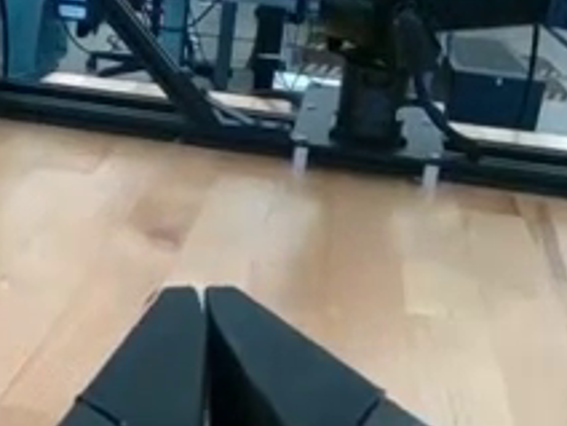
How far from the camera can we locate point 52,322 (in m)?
0.460

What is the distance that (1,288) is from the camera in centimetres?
48.7

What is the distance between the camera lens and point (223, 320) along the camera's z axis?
10.0 cm

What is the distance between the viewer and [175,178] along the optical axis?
2.268 feet

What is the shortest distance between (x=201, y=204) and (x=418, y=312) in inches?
7.43

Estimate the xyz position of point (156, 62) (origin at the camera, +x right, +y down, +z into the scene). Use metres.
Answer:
(-0.113, -0.131, 0.748)

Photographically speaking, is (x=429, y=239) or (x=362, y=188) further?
(x=362, y=188)

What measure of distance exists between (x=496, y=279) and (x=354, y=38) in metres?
0.236

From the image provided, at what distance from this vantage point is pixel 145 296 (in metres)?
0.505

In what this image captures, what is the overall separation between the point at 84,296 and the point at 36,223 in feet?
0.346

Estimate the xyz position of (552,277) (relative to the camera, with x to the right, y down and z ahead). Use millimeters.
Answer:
(171, 41, 605)

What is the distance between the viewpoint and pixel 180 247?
57.0 cm

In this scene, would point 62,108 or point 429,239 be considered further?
point 62,108

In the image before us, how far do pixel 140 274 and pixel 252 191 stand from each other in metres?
0.173

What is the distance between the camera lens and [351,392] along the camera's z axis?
77 millimetres

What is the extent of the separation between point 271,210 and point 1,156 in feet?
0.751

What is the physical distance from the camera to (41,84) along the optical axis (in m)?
0.823

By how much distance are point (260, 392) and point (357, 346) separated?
40.4 centimetres

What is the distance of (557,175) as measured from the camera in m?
0.763

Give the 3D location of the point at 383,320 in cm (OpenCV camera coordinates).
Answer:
(5.5, 6.1, 52.0)
